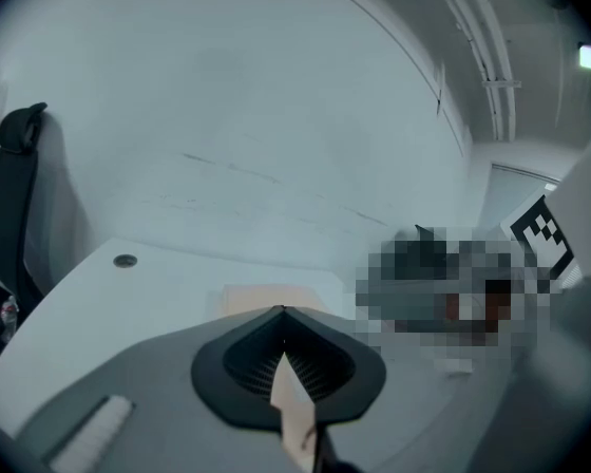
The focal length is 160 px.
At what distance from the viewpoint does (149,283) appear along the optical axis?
296mm

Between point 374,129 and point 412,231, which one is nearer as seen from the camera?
point 374,129

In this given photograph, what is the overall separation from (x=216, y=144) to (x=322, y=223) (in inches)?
19.80

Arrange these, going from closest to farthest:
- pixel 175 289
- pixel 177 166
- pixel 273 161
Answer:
pixel 175 289
pixel 177 166
pixel 273 161

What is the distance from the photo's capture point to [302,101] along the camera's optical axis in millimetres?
461

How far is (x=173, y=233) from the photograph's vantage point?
1.470 feet

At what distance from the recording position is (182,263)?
423 mm

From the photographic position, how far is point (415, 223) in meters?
1.052

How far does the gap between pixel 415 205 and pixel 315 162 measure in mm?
875

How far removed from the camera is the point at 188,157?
0.392 metres

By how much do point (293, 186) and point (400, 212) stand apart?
757 mm

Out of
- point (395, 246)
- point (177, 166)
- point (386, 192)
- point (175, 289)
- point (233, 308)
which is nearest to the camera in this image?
point (233, 308)

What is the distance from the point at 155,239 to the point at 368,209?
0.928m

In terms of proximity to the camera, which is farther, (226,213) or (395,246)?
(395,246)

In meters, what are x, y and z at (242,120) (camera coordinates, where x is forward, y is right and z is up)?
(0.415, -0.164, 0.365)

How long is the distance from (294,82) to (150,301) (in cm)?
77.6

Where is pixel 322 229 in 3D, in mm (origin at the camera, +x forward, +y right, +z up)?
(695, 119, 30)

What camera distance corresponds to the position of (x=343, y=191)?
26.39 inches

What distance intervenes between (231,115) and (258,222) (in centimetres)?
37.0

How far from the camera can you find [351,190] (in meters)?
0.688

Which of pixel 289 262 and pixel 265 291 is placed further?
pixel 289 262

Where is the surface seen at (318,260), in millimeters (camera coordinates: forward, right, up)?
(749, 108, -113)

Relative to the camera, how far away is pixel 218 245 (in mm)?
530
